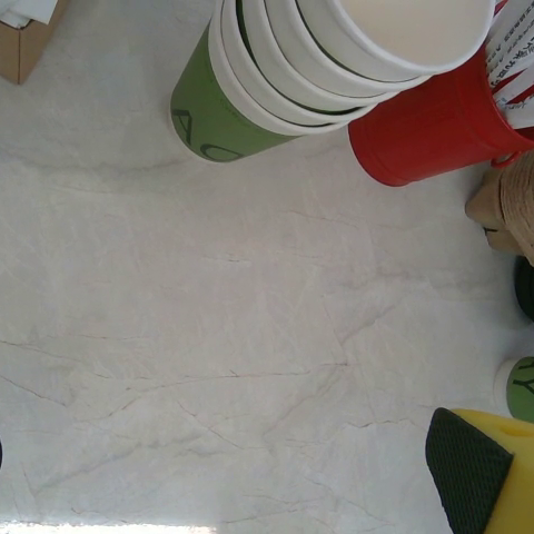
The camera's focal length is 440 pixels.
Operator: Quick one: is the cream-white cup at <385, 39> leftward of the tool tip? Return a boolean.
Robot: False
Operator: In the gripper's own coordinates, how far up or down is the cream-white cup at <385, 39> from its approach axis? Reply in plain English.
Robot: The up/down offset of the cream-white cup at <385, 39> from the tool axis, in gripper coordinates, is 7.7 centimetres up.
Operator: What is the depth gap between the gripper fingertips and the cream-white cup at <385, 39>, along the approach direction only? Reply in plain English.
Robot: The forward offset of the cream-white cup at <385, 39> from the gripper's fingertips along the gripper's axis is 9.1 centimetres.
